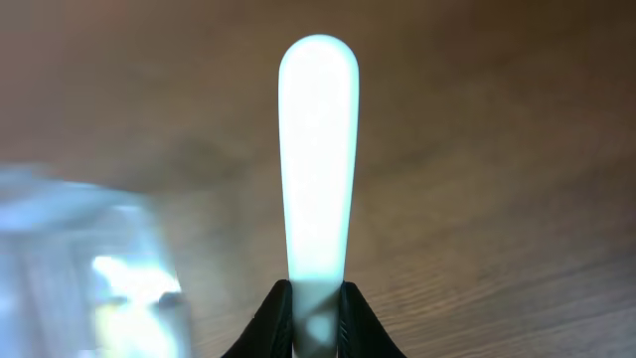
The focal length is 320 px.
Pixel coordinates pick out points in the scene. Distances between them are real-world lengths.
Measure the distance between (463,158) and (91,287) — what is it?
324 millimetres

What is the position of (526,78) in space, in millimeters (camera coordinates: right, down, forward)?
(148, -70, 224)

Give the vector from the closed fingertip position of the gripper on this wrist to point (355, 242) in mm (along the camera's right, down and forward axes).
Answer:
(30, 12, 142)

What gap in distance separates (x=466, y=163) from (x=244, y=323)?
0.204 metres

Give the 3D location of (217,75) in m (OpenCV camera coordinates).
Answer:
(-0.084, -0.088, 0.276)

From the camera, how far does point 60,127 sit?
0.306 metres

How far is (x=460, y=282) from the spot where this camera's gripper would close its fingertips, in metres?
0.164

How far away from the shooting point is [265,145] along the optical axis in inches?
10.22

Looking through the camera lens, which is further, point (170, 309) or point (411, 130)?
point (170, 309)

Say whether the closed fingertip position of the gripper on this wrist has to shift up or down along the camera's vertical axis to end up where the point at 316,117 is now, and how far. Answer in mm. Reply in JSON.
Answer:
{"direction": "up", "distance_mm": 48}

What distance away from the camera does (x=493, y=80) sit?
229mm

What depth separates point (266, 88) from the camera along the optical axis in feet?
0.868

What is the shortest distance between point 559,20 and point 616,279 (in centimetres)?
17.7

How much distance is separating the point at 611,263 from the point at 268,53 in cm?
28.4

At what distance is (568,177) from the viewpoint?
0.212m

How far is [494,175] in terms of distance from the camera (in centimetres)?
22.2

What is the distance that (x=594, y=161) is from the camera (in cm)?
21.0

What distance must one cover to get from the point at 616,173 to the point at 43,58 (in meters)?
0.495

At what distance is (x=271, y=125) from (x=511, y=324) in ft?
0.724

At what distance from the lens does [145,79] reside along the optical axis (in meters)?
0.291

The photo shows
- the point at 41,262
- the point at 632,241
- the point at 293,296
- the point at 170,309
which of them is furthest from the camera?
the point at 41,262

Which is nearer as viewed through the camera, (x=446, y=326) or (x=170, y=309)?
(x=446, y=326)

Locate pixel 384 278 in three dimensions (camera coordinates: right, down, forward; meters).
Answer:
(0.049, 0.072, 0.230)

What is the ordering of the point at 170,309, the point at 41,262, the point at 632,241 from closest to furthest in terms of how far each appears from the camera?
the point at 632,241 < the point at 170,309 < the point at 41,262

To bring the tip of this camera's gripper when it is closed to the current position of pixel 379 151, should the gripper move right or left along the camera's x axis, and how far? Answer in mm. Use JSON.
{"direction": "right", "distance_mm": 48}

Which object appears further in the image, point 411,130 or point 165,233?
point 165,233

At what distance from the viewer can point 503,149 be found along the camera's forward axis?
0.730ft
